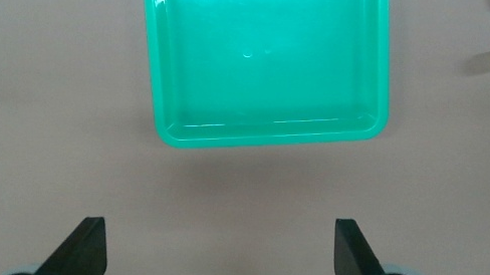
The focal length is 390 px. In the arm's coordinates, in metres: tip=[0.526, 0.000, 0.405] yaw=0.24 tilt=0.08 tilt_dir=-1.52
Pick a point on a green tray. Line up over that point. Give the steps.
Green tray: pixel (266, 46)
Where the gripper would land: (243, 74)
Gap right in the picture ≈ 0.033 m
Gap up in the picture ≈ 0.040 m
Picture right, in the arm's axes = (cos(yaw), sin(yaw)) = (cos(0.24), sin(0.24)) = (0.971, 0.238)
Picture up, in the arm's axes = (-sin(yaw), cos(yaw)) = (-0.238, 0.971)
Move = gap right × picture right + gap up × picture up = 0.033 × (0.971, 0.238) + 0.040 × (-0.238, 0.971) = (0.023, 0.047) m
Goal = tip + move = (0.526, 0.000) + (0.023, 0.047) = (0.549, 0.047) m
Distance to move = √(0.023² + 0.047²) = 0.052 m
Already lined up (within 0.02 m)? 0.052 ≥ 0.02, so no
